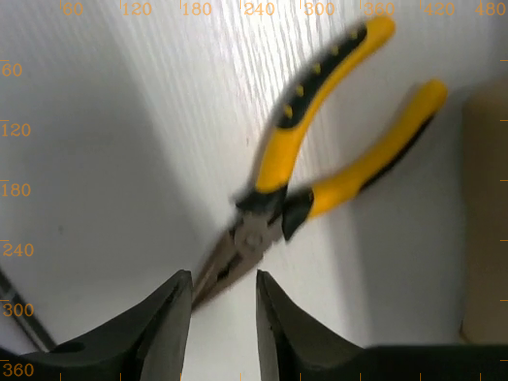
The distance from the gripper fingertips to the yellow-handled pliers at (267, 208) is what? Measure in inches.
That's about 1.7in.
